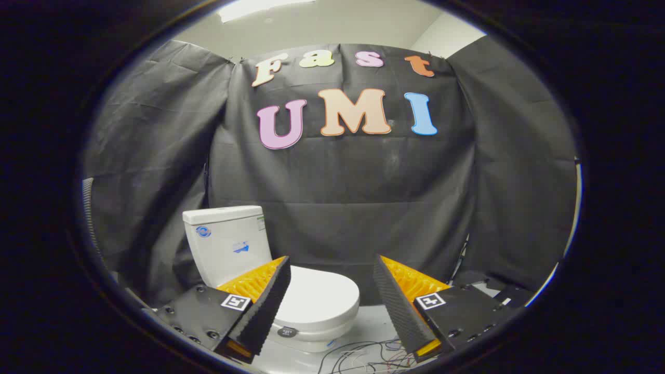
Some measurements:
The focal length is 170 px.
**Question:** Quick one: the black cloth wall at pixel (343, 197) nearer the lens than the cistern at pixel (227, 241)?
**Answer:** No.

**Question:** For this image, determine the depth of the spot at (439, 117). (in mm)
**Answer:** 687 millimetres or so.

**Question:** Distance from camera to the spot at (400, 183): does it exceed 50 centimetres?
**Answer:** Yes.

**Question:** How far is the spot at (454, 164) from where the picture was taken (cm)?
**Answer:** The depth is 71.9 centimetres.

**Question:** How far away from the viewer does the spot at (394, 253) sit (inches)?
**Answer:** It's 30.6 inches away.

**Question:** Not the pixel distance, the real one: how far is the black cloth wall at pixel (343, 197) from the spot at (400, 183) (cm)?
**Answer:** Roughly 28.2 centimetres in a straight line.

